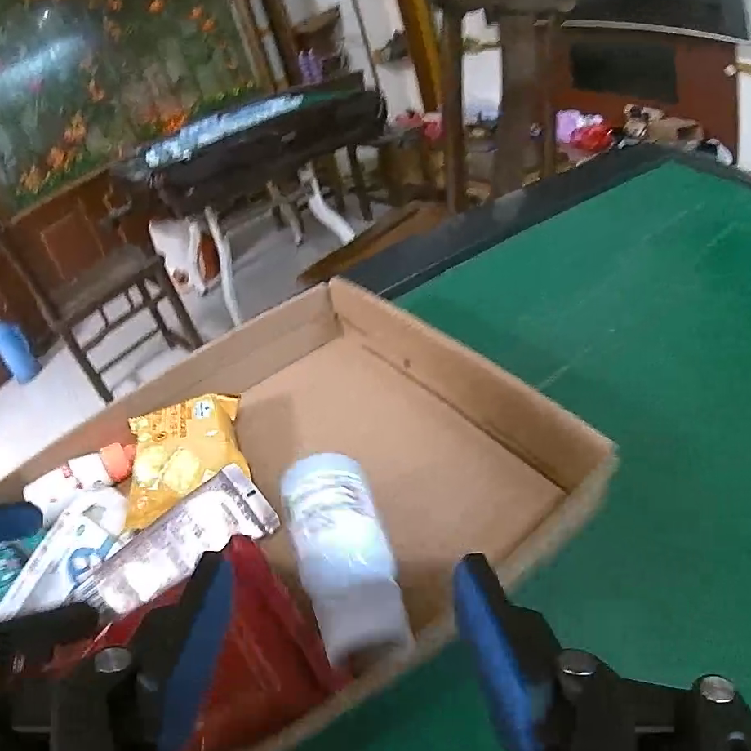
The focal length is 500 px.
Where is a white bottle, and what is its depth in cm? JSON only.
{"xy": [343, 546], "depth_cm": 16.3}
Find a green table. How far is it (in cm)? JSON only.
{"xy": [714, 375], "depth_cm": 21.5}
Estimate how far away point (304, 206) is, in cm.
263.1
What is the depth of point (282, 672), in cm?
15.3
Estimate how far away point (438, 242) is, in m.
0.384
